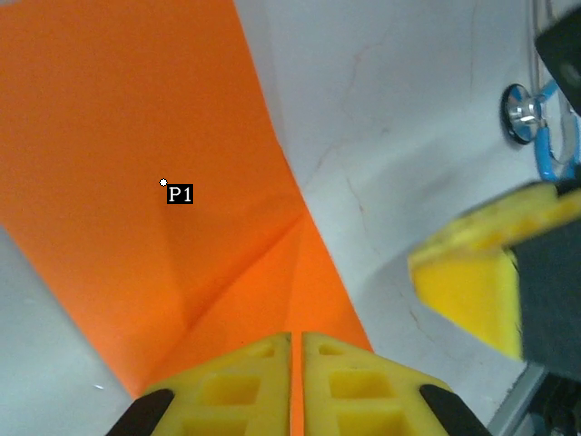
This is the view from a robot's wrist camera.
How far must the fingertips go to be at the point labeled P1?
7.6 cm

